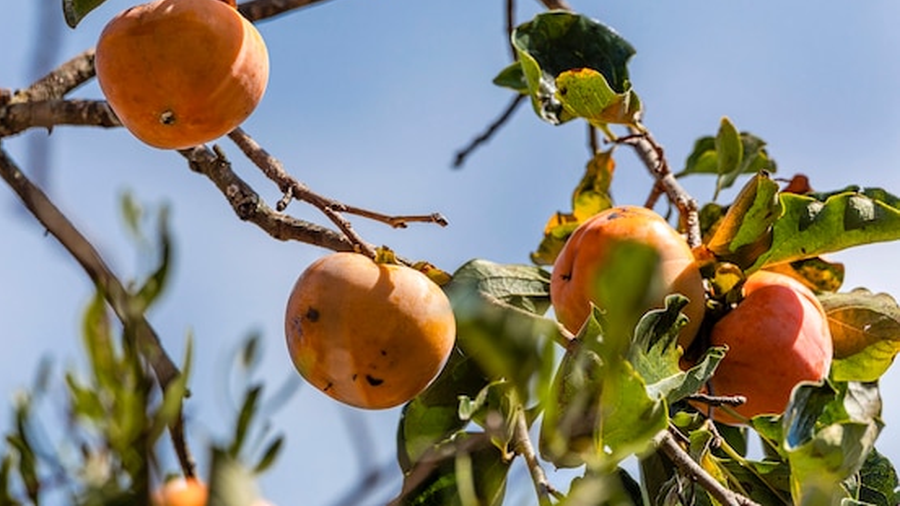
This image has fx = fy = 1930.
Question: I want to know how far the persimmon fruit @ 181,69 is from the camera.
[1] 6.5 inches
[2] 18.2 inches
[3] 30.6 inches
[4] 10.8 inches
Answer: 3

